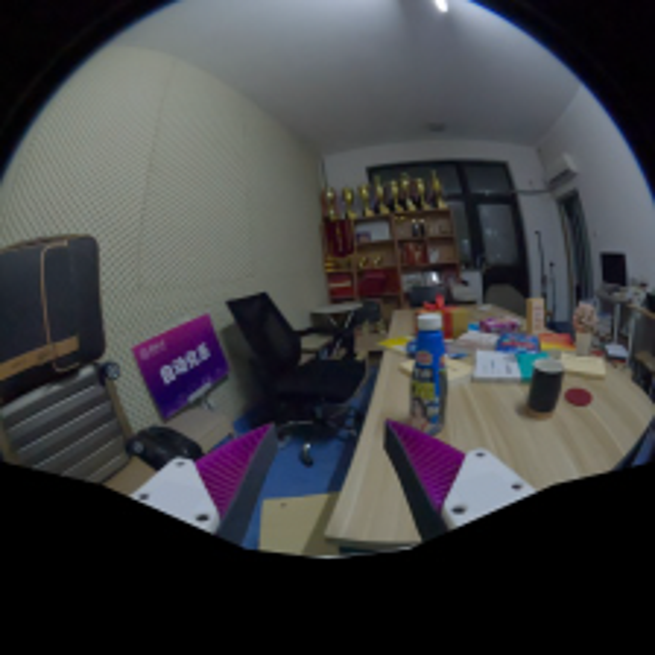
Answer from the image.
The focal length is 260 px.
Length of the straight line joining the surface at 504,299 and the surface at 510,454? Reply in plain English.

Straight-line distance, the surface at 504,299 to the surface at 510,454: 310 cm.

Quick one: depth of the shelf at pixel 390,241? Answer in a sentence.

The picture puts the shelf at pixel 390,241 at a depth of 326 cm.

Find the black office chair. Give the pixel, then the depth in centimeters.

285,358, 168 cm

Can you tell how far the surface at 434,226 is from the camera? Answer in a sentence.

Measured from the camera, the surface at 434,226 is 308 cm away.

